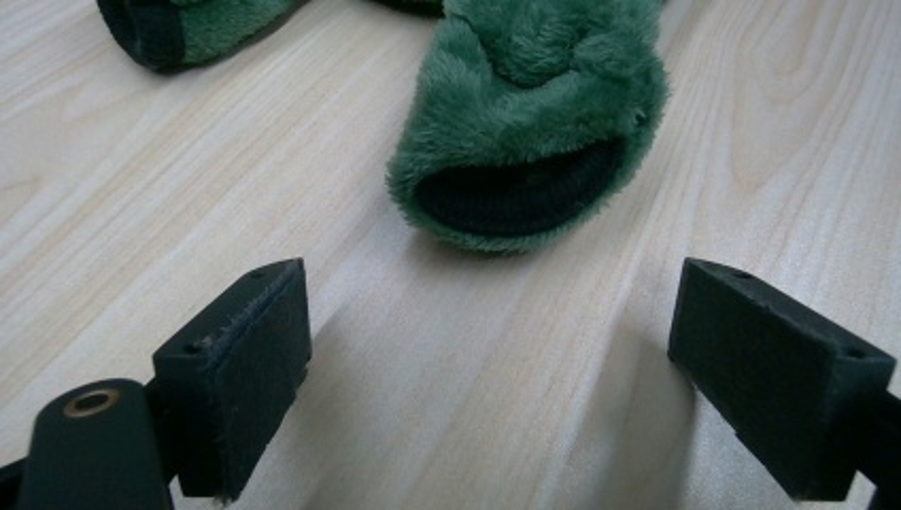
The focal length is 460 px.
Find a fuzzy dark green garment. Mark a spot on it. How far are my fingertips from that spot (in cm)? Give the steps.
Where the fingertips would meet: at (490, 285), depth: about 11.4 cm
Fuzzy dark green garment: at (536, 111), depth: about 9.3 cm
Forward = object depth - fingertip depth = 9.3 - 11.4 = -2.1 cm
Right of the fingertips: about 0.8 cm
Down from the fingertips: about -3.7 cm
Straight-line distance = sqrt(forward^2 + right^2 + down^2) = sqrt((-2.1)^2 + 0.8^2 + (-3.7)^2) = 4.3 cm
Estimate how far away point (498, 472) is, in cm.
9.2
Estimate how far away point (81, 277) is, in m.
0.113
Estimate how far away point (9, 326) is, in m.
0.107
